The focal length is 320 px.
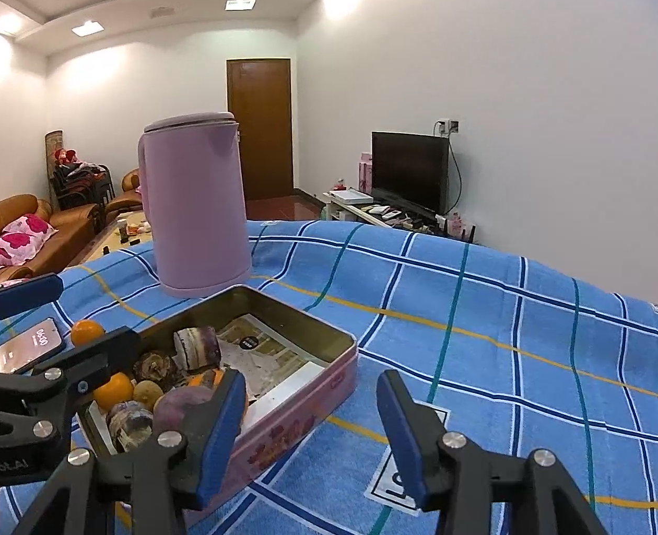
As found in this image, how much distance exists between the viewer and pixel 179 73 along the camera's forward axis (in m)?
3.355

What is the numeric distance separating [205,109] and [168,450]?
4.513 meters

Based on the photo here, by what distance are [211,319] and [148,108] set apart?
4.360 metres

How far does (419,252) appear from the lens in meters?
0.398

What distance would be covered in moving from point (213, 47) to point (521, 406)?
476.1 centimetres

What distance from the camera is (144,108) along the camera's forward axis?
10.926ft

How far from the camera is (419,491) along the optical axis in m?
0.059

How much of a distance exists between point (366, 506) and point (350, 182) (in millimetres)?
2969

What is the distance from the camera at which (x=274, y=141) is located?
166.00 inches

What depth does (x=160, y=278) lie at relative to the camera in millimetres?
405

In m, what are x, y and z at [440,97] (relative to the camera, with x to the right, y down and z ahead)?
(0.688, -1.043, 1.684)

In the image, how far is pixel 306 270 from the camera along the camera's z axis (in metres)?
0.430

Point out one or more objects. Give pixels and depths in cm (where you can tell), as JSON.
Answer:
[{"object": "phone", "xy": [21, 350]}, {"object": "tall pink kettle", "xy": [196, 207], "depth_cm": 35.2}, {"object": "pink tin box", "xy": [306, 395], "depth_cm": 19.3}]

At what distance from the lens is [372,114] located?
7.934 ft

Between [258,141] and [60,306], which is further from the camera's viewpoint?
[258,141]

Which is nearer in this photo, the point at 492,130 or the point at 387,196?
the point at 492,130

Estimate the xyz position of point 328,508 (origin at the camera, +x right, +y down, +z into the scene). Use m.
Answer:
(0.002, 0.143, 0.152)

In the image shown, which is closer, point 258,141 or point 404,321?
point 404,321
